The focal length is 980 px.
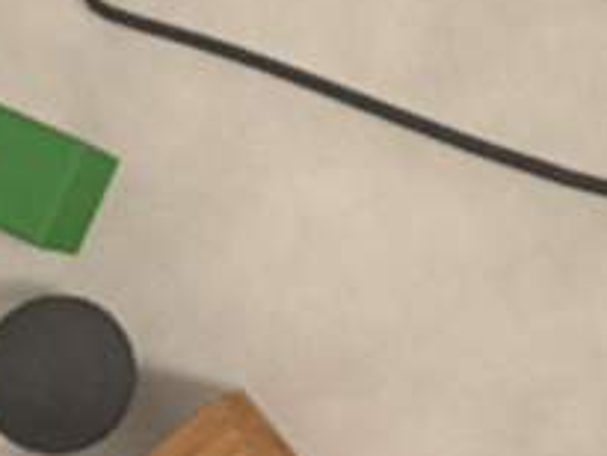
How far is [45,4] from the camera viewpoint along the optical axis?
296 millimetres

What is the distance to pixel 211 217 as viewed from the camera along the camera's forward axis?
283 millimetres

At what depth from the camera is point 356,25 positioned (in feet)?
0.93

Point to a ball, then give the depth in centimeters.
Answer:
[57, 374], 24.2 centimeters

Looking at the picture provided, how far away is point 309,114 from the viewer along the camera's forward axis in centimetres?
28.2
